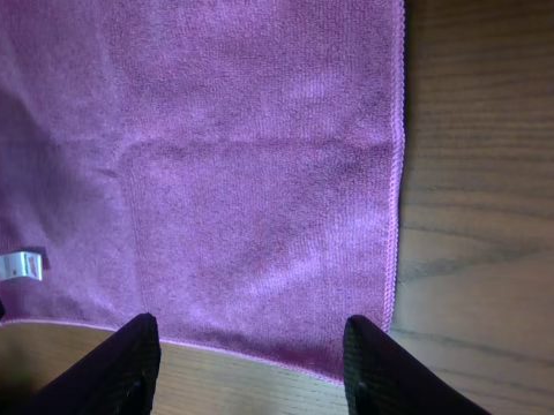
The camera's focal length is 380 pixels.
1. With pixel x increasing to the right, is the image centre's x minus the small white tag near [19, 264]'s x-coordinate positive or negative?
positive
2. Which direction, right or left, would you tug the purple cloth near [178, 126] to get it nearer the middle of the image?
right
